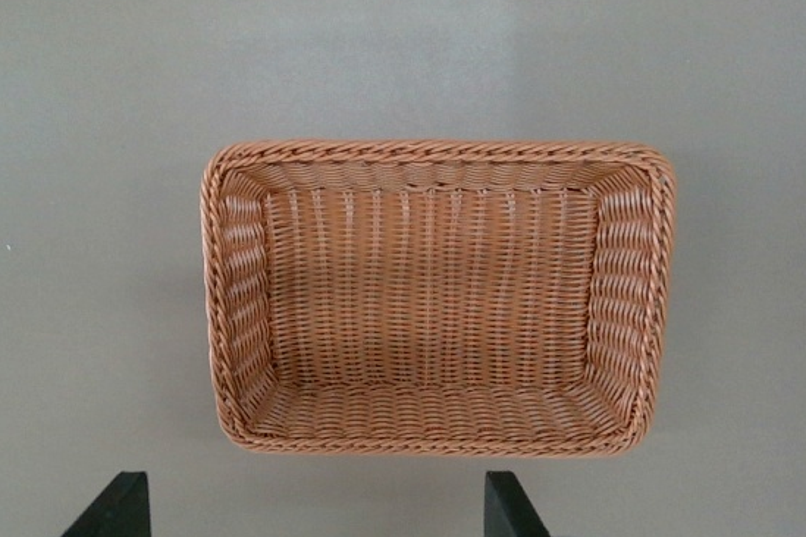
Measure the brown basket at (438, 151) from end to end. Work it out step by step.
Actual size ≈ 34.1 cm
Edge pixels: (205, 292), (666, 301)
Size in pixels = √((666 - 205)² + (301 - 292)²) = 461 px
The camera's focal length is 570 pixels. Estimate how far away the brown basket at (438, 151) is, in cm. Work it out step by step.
Depth = focal length · actual size / size in pixels = 570 · 34.1 / 461 = 42.2 cm
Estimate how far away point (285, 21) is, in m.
0.449
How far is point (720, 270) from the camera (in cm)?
47.5
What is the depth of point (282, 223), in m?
0.472
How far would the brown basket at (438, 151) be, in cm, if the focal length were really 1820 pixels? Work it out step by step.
Depth = focal length · actual size / size in pixels = 1820 · 34.1 / 461 = 134.6 cm
